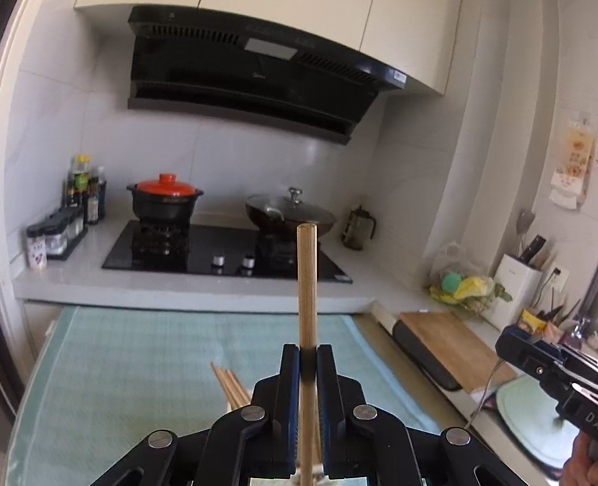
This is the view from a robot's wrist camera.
Range to the spot at (101,76)? Reply in plain English.

Close to 845 mm.

Say the depth of the spot at (479,198). Reply in plain English.

Depth: 981 mm.

The spot at (468,176) vs the spot at (280,136), which is nearer the lens? Reply in plain English.

The spot at (468,176) is closer to the camera.

Which is closest to the camera between the spot at (512,310) and the spot at (113,209)? Reply in plain English.

Pretty sure it's the spot at (512,310).

Let me check the distance from the spot at (479,198) to the spot at (243,260). Reply in plain English.

Somewhere around 875 mm.

